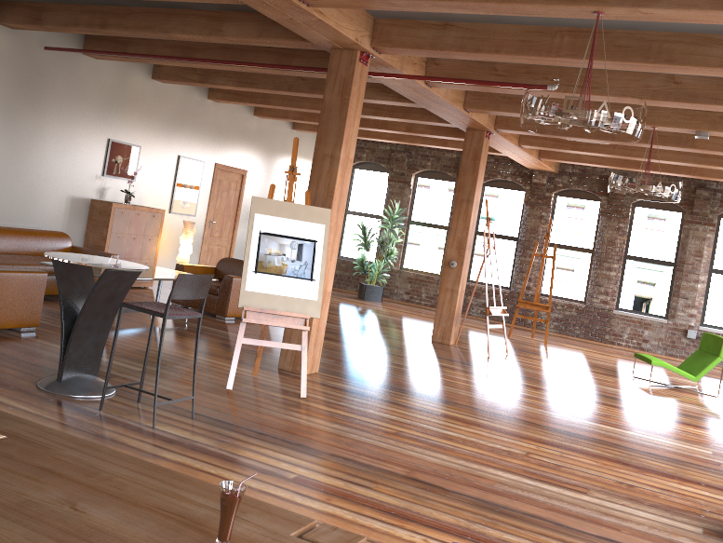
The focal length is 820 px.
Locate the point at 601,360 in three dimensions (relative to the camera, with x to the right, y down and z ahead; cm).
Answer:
(375, 139, 1305)

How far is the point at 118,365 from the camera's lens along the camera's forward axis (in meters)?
6.83

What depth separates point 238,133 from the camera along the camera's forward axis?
14.6 m

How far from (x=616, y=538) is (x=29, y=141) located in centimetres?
860

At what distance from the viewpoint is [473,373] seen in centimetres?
964

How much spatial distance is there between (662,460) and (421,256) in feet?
35.1

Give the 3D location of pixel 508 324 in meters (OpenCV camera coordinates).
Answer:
(2.88, 1.03, 16.32)

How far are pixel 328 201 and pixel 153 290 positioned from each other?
5.50 m

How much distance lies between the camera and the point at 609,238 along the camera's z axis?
15584 mm

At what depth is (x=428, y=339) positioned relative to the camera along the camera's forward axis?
474 inches

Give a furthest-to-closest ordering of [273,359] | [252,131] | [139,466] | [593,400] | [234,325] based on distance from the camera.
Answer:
[252,131] > [234,325] > [593,400] > [273,359] > [139,466]

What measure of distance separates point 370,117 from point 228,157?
3.14 m

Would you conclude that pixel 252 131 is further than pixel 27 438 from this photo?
Yes

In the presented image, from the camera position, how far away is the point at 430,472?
532 cm

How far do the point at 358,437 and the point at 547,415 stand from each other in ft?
8.68

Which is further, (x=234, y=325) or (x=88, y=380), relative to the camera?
(x=234, y=325)

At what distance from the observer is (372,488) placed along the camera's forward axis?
189 inches

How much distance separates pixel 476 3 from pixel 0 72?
6.64 m

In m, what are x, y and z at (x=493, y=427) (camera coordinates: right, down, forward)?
(1.09, 1.29, 6.93)

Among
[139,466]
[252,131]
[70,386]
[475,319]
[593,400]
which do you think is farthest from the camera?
[475,319]

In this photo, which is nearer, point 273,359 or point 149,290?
point 273,359

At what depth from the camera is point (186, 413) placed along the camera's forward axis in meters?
5.72

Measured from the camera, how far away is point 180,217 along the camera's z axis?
13.5 meters
